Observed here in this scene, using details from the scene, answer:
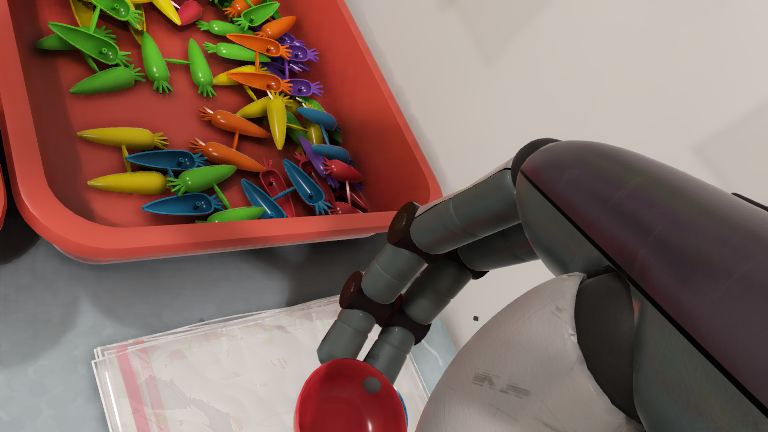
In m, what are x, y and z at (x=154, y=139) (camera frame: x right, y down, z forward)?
(-0.130, -0.043, 0.310)

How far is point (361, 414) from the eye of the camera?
19.0cm

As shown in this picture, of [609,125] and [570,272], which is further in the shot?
[609,125]

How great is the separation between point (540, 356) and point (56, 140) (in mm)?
282

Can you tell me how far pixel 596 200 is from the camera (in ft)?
0.31

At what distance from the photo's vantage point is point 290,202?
340 millimetres

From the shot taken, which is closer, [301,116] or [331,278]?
[331,278]

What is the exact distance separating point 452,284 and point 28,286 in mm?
184

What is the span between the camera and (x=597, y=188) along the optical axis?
0.315 ft

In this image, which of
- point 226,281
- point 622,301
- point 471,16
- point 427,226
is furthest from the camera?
point 471,16

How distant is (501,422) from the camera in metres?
0.08

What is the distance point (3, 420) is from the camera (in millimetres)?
208

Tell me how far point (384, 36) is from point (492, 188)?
0.32 m

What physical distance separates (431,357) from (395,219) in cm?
19.6

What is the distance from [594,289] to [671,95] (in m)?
0.24

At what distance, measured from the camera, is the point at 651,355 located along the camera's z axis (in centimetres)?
7.0

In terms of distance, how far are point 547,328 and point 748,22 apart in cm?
24.7

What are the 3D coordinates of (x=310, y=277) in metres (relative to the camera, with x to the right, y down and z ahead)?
(-0.044, 0.037, 0.331)

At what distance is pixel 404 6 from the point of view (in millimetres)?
412

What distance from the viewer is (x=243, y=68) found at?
0.38 metres

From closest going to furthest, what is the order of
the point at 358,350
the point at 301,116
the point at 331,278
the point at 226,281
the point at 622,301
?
the point at 622,301, the point at 358,350, the point at 226,281, the point at 331,278, the point at 301,116

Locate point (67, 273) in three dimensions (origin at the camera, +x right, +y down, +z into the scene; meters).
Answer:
(-0.144, 0.026, 0.250)

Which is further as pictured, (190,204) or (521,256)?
(190,204)
